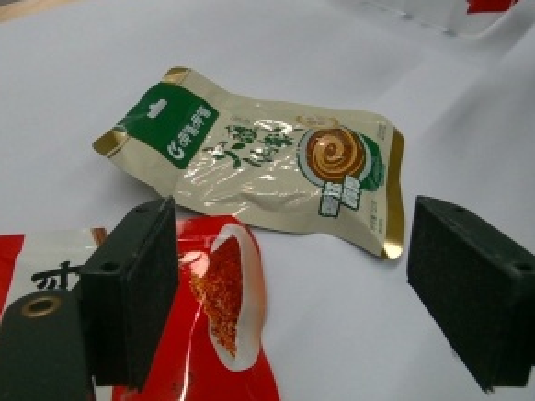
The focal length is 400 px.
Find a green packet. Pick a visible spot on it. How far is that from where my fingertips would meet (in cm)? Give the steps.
Where the fingertips would meet: pixel (286, 228), depth ~ 11.4 cm
Green packet: pixel (287, 166), depth ~ 23.5 cm
Ahead = object depth - fingertip depth = 23.5 - 11.4 = 12.1 cm
Right of the fingertips ~ 1.1 cm
Down from the fingertips ~ -2.9 cm
Straight-line distance = sqrt(ahead**2 + right**2 + down**2) = sqrt(12.1**2 + 1.1**2 + (-2.9)**2) = 12.5 cm
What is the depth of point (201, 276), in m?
0.18
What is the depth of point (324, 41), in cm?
37.9
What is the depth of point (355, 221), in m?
0.21
